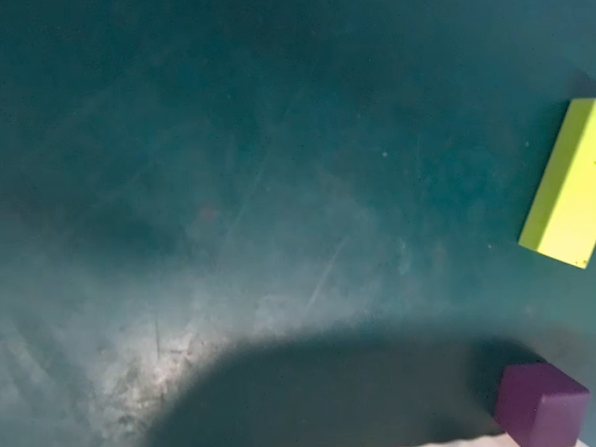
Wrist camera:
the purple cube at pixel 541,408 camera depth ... 16.9 cm.
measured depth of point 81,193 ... 15.3 cm.
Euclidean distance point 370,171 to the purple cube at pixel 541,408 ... 12.1 cm.
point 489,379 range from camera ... 19.5 cm.
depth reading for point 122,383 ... 16.6 cm.
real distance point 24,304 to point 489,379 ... 18.3 cm.
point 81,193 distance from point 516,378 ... 18.4 cm.
